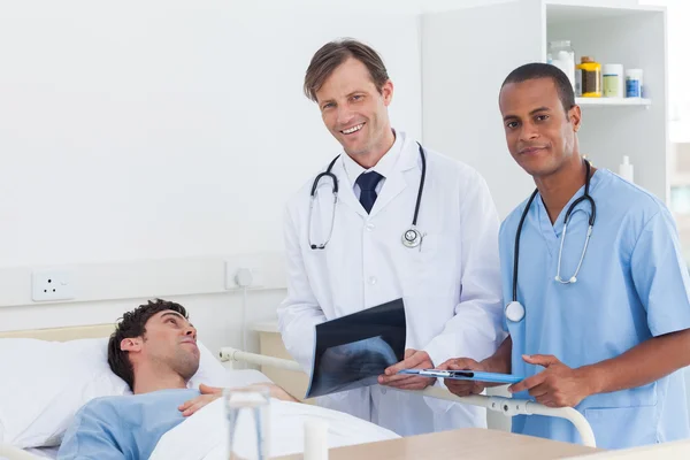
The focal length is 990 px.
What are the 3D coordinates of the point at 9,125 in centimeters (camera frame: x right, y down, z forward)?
(-89, -28, 263)

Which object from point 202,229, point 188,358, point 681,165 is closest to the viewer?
point 188,358

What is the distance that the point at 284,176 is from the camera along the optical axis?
10.1 feet

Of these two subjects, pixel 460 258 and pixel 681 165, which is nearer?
pixel 460 258

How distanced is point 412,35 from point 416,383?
64.2 inches

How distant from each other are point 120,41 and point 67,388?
1.00m

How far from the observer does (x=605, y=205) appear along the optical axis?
1836mm

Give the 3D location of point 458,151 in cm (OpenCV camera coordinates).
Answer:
(37, -26, 326)

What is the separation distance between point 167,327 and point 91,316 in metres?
0.34

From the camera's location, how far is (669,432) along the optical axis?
1839 millimetres

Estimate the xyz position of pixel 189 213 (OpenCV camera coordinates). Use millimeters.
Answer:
(-461, -49, 2920)

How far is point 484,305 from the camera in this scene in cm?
211

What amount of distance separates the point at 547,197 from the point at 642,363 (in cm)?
38

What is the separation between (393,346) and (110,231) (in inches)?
43.2

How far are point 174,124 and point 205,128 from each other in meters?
0.10

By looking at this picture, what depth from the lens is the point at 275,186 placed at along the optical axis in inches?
121

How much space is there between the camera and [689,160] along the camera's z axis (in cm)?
382

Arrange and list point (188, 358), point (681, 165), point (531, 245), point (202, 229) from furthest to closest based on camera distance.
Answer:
point (681, 165)
point (202, 229)
point (188, 358)
point (531, 245)

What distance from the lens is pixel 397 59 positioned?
10.9ft

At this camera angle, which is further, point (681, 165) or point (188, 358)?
point (681, 165)

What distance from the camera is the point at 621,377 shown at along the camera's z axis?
173 cm

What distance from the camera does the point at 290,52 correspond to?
3100 millimetres
